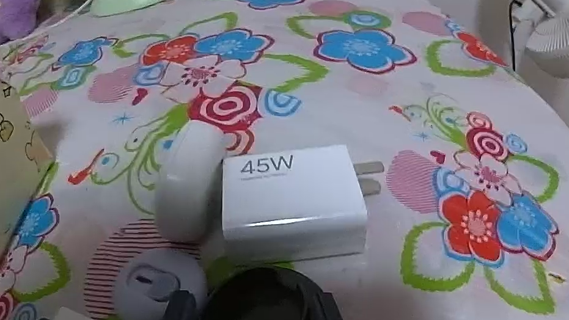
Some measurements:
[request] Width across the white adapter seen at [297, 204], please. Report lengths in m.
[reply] 0.055 m.
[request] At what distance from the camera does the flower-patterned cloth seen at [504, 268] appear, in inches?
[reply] 5.4 in.
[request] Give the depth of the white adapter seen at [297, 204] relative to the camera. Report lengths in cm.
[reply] 14.4 cm.
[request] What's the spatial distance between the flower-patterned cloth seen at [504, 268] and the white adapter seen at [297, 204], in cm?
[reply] 9.7 cm.
